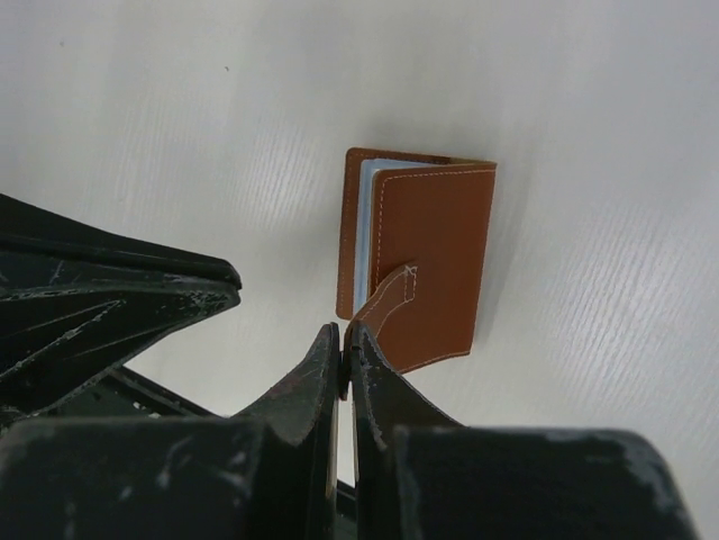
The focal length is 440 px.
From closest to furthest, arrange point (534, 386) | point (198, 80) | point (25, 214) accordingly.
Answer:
point (25, 214) → point (534, 386) → point (198, 80)

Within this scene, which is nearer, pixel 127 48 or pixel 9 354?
pixel 9 354

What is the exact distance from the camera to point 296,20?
260 millimetres

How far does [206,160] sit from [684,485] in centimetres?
33.9

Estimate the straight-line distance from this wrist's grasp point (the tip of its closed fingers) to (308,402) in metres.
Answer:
0.07

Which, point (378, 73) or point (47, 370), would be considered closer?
point (47, 370)

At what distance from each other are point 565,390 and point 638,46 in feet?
0.58

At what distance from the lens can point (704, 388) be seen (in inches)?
8.70

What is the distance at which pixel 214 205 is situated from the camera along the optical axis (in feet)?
0.97

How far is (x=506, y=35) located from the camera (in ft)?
0.74

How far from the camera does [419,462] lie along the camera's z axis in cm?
3.2

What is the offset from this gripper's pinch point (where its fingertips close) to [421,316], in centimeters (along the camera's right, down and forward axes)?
(3.4, 0.1, 6.4)

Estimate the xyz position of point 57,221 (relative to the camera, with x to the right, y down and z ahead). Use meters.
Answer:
(-0.090, -0.016, 0.131)

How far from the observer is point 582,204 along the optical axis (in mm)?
226

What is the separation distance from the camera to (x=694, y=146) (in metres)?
0.21

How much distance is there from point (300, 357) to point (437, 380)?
91mm

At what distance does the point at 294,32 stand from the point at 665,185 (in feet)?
0.72

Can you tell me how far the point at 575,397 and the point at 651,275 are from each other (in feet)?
0.25

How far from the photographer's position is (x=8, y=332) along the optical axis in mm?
130

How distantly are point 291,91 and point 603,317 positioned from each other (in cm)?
22.0

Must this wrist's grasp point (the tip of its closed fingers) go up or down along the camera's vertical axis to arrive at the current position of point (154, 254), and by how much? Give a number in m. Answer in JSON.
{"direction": "up", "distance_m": 0.026}

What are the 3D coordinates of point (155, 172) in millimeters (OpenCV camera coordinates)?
(-143, -71, 308)

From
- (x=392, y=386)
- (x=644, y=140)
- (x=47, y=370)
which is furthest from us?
(x=644, y=140)

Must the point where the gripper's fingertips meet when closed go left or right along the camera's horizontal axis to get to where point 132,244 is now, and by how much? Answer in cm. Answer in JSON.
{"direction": "left", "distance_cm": 6.9}

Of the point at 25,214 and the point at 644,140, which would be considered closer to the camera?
the point at 25,214

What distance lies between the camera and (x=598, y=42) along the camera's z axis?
0.21 meters

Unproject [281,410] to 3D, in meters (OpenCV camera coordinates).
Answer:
(-0.014, 0.024, 0.078)
